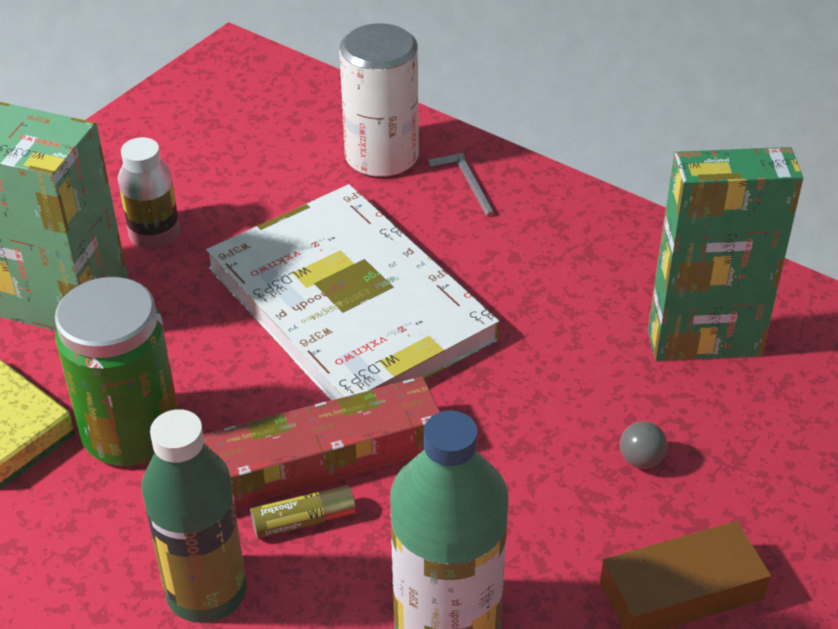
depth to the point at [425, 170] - 128 cm
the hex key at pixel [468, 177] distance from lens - 126 cm
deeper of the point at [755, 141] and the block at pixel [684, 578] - the point at [755, 141]
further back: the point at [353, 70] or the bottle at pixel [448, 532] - the point at [353, 70]
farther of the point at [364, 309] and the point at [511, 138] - the point at [511, 138]
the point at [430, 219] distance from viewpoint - 123 cm
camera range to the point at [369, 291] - 113 cm
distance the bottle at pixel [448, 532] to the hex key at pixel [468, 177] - 51 cm
